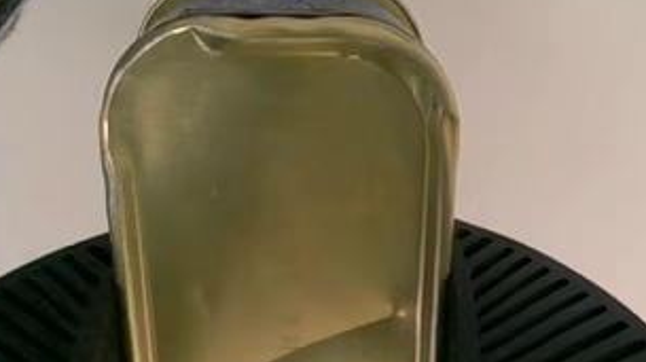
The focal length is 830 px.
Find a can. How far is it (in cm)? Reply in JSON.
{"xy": [282, 117], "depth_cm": 10.8}
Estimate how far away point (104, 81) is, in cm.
31.1
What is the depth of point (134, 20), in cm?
31.5
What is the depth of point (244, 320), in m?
0.117
